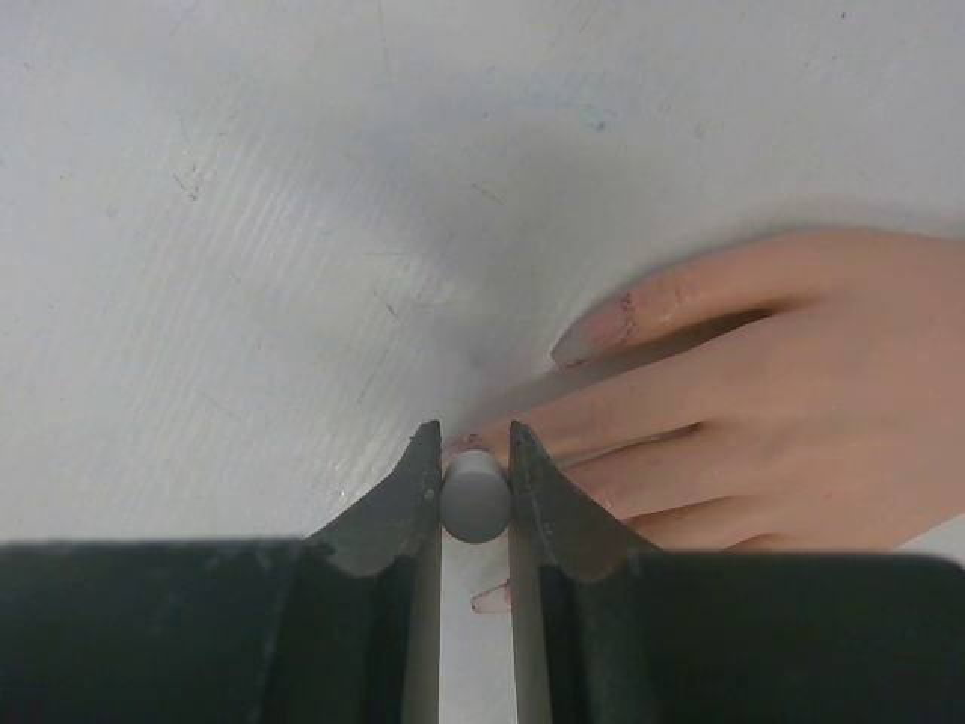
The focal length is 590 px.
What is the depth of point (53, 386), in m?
0.177
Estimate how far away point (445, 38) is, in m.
0.161
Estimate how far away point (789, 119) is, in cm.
16.3
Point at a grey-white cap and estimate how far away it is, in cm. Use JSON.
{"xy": [474, 501], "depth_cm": 11.7}
